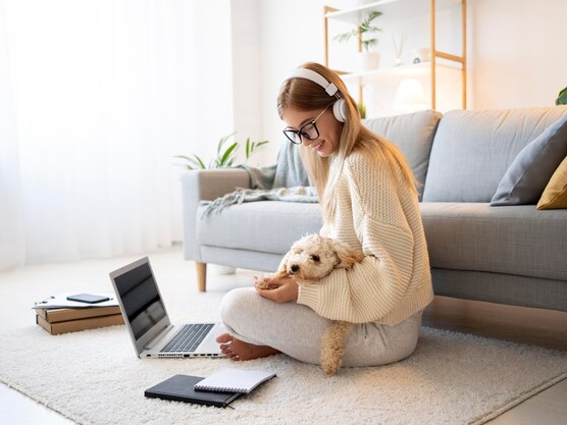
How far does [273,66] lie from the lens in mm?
5312

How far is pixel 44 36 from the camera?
13.8ft

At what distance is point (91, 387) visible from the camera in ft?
5.70

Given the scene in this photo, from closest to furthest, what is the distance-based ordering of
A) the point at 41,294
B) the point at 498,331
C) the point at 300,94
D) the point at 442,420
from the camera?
the point at 442,420 → the point at 300,94 → the point at 498,331 → the point at 41,294

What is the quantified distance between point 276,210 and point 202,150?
2532 millimetres

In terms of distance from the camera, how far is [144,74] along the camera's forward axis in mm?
4713

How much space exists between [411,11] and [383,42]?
35 cm

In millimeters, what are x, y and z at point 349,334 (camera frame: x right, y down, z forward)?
(182, 339, 1806)

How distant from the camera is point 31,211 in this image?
420 centimetres

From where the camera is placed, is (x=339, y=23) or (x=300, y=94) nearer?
(x=300, y=94)

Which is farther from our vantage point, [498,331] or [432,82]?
[432,82]

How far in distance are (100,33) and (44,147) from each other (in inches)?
35.2

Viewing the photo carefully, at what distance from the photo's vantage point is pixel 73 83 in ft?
14.2

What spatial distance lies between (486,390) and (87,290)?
2.17 meters

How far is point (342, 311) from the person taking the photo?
68.4 inches

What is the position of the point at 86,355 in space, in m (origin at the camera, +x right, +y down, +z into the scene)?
(-0.63, 0.46, 2.07)

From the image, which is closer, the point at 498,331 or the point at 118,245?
the point at 498,331

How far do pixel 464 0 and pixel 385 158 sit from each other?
8.74ft

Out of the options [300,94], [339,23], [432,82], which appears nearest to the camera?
[300,94]

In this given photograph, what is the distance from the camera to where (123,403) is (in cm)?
161

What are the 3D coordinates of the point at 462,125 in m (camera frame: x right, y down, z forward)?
(0.78, -0.38, 2.85)

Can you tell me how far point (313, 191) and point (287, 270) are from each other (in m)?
1.29

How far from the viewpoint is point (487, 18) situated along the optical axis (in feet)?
13.3
